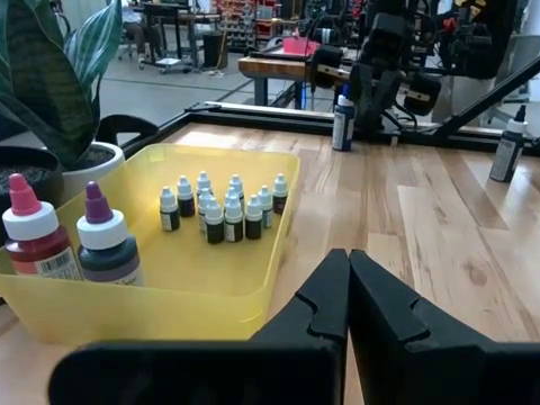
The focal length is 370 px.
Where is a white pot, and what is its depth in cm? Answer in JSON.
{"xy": [77, 178], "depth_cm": 34.1}
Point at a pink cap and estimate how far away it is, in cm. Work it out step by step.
Pixel: (25, 203)
Opposite edges: (22, 176), (27, 215)
Size in pixels = sqrt((27 - 22)^2 + (215 - 176)^2) = 39 px
True size: about 2.5 cm
Distance from the camera = focal length * true size / size in pixels = 370 * 2.5 / 39 = 23.7 cm
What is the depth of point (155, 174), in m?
0.451
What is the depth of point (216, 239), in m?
0.379
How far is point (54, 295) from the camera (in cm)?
22.4
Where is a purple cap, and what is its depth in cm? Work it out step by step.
Pixel: (99, 214)
Opposite edges: (99, 188), (99, 223)
Size in pixels = 223 - 188 = 35 px
True size: about 2.2 cm
Distance from the camera = focal length * true size / size in pixels = 370 * 2.2 / 35 = 23.3 cm
